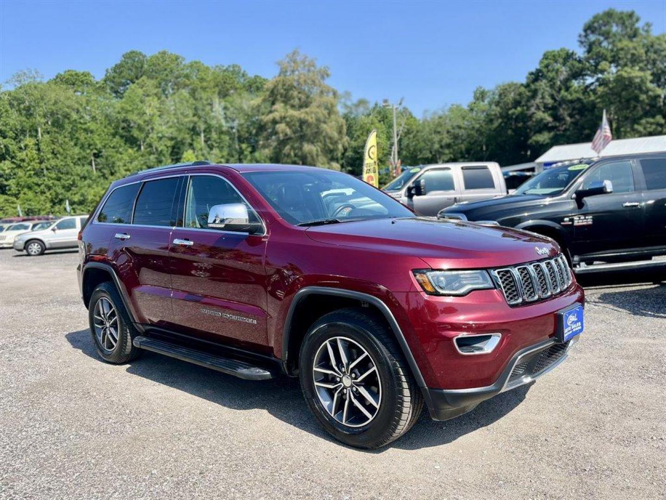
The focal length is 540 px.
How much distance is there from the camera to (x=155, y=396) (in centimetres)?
455

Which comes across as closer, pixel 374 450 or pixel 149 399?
pixel 374 450

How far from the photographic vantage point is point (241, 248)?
393cm

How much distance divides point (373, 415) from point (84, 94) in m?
67.4

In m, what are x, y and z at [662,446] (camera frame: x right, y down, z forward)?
(2.04, 1.21, 3.31)

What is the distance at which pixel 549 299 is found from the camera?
3.45 metres

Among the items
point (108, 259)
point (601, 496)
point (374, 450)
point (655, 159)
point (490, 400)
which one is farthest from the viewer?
point (655, 159)

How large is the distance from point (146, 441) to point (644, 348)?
4.58 meters

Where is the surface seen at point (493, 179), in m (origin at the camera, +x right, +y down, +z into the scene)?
(3.78, -1.65, 12.60)

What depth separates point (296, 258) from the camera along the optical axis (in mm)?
3566

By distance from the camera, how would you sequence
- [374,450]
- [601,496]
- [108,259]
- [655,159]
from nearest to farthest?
[601,496], [374,450], [108,259], [655,159]

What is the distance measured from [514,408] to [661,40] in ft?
213

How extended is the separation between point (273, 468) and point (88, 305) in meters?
3.50

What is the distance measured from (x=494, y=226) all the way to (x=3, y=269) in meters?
18.7

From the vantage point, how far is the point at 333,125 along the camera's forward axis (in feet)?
183

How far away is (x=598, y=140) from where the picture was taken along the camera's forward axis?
2117 centimetres

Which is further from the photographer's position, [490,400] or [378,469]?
[490,400]

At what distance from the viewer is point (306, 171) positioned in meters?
4.73

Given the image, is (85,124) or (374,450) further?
(85,124)

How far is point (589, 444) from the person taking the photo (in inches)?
133

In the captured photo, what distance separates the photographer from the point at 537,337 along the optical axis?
3246mm

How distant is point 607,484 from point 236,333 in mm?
2563

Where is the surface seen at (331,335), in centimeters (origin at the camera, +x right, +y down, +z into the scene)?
(-1, 54, 339)
